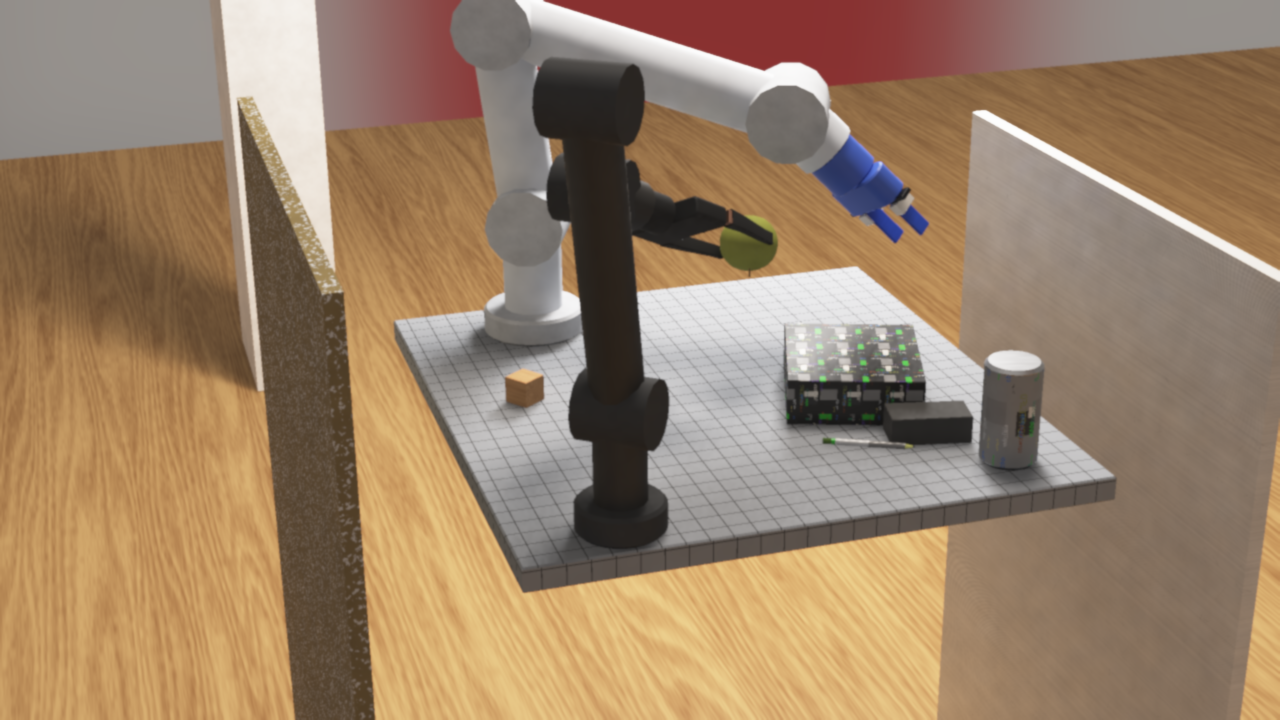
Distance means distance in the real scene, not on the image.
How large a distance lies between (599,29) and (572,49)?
0.139 ft

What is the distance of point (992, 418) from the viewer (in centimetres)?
211.1

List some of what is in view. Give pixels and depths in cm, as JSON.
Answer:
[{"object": "can", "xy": [1011, 410], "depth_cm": 209.6}, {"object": "cube", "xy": [524, 388], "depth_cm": 229.1}]

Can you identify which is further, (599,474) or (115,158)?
(115,158)

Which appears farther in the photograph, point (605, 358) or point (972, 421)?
point (972, 421)

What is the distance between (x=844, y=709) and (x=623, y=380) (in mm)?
1436

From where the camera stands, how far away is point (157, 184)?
5.966 metres

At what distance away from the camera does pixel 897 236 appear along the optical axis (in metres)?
2.451

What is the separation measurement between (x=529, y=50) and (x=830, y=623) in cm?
146.3

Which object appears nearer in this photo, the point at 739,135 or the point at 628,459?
the point at 628,459

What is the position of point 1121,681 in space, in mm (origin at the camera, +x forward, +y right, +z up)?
(2519, 641, -428)

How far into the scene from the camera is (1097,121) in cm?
653.9

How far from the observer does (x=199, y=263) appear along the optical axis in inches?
207.63

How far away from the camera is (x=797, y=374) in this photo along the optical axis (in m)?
2.243

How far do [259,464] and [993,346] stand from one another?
1.887 metres

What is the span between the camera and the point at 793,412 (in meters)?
2.243

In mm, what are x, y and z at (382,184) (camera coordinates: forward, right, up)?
(5943, -808, 551)

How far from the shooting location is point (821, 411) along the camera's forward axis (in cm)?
224.1
